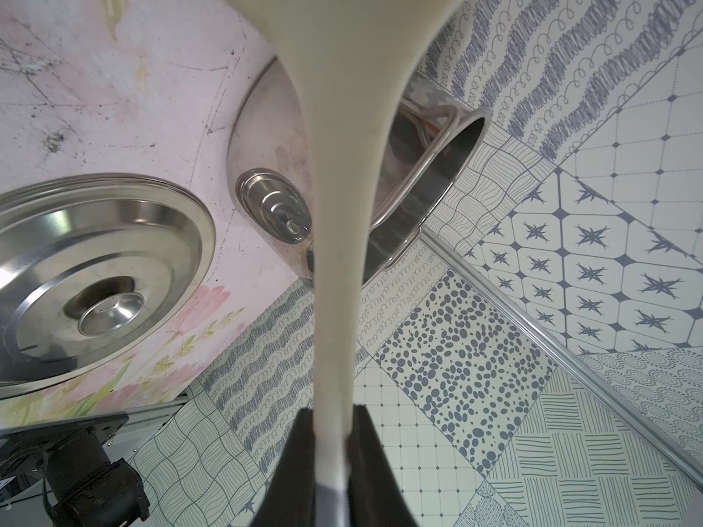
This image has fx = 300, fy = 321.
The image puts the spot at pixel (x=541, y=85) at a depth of 41.3 cm.
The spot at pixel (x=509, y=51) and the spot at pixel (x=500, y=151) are 15.3 cm apart.
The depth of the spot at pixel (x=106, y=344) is 32.0 cm.
